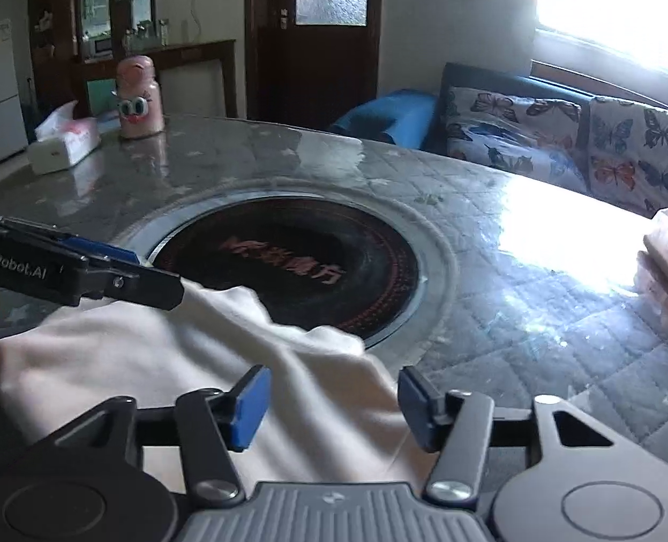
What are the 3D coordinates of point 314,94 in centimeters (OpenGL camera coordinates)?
(-12.0, 107.0, -224.7)

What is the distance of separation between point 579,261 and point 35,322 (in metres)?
0.477

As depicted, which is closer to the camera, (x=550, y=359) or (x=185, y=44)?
(x=550, y=359)

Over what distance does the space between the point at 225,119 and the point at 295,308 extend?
56.2 cm

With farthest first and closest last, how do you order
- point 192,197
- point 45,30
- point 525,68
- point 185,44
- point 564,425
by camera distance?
point 45,30 > point 185,44 > point 525,68 > point 192,197 > point 564,425

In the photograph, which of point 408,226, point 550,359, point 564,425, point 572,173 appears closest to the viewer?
point 564,425

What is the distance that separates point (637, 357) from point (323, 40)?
2.343 metres

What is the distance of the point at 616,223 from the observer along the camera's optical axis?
407mm

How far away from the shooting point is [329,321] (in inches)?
10.31

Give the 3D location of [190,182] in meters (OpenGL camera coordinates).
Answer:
(-0.172, 0.108, -0.451)

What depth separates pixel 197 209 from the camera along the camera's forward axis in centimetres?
39.6

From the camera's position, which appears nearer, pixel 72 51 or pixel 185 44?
pixel 185 44

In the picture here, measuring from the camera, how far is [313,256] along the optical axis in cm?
32.8

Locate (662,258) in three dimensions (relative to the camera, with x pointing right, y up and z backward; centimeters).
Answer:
(35.1, 1.5, -31.7)

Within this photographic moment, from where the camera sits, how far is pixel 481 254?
1.097 feet

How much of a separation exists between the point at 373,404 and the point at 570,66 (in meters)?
2.496

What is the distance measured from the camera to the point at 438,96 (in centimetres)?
165.8

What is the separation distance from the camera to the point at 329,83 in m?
2.166

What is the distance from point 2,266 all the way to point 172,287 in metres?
0.089

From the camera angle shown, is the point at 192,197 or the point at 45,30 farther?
the point at 45,30

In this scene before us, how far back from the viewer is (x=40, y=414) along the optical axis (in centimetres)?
15.6

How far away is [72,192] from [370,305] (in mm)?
427

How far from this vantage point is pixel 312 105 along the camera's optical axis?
229.1 cm
